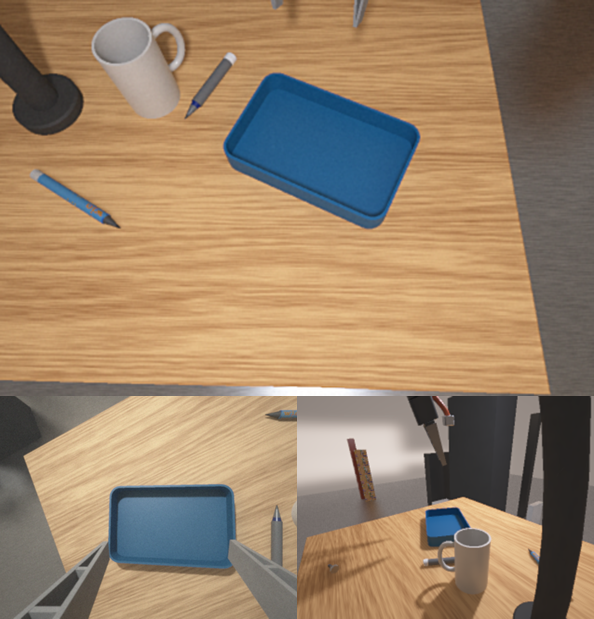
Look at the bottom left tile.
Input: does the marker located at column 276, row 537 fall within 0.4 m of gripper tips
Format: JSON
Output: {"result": true}
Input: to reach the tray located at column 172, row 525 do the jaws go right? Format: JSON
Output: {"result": true}
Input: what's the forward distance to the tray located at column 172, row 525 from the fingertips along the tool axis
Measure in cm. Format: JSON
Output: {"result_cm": 21.2}
